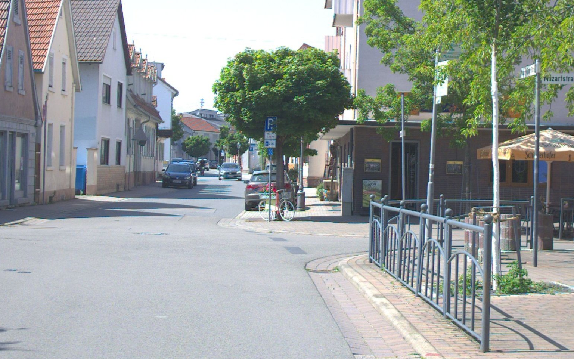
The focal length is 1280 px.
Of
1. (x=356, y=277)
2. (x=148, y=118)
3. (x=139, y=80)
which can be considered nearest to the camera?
(x=356, y=277)

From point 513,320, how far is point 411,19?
23345 mm

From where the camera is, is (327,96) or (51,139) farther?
(51,139)

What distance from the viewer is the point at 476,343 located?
33.8 feet

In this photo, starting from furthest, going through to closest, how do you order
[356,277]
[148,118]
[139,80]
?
[148,118], [139,80], [356,277]

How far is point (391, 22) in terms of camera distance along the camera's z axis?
3427cm

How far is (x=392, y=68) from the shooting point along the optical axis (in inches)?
1551

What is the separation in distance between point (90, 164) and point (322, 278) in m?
39.0

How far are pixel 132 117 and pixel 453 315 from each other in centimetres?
5216

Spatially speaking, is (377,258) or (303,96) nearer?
(377,258)

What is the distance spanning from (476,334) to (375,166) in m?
28.7

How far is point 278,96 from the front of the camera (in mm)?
36023

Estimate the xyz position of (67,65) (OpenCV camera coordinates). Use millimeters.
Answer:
(-7948, -4078, 46204)

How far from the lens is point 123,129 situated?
198 ft

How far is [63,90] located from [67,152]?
2.40 meters

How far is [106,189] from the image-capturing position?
55.8 m

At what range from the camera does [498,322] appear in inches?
459

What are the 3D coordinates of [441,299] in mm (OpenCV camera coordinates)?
(1635, 1256, 13552)

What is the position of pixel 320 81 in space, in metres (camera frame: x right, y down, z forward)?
(0.96, -2.76, 36.22)

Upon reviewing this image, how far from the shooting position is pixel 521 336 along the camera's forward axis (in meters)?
10.8

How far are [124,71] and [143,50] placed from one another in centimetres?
785

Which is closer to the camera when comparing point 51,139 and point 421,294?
point 421,294

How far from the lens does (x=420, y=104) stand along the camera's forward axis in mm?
32881
